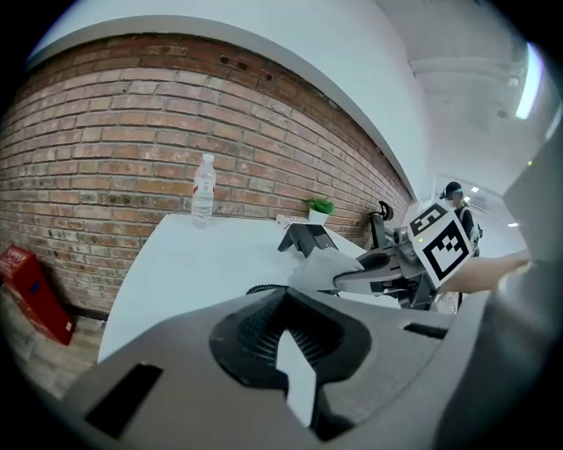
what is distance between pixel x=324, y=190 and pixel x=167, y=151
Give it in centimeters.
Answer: Approximately 76.6 centimeters
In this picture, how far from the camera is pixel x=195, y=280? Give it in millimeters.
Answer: Approximately 206 millimeters
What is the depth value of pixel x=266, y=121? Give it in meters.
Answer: Approximately 0.464 meters
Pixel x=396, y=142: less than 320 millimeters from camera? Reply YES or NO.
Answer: NO
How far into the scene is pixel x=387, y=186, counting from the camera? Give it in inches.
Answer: Approximately 46.5 inches
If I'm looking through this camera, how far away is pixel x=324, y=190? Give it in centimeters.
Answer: Approximately 75.2 centimeters
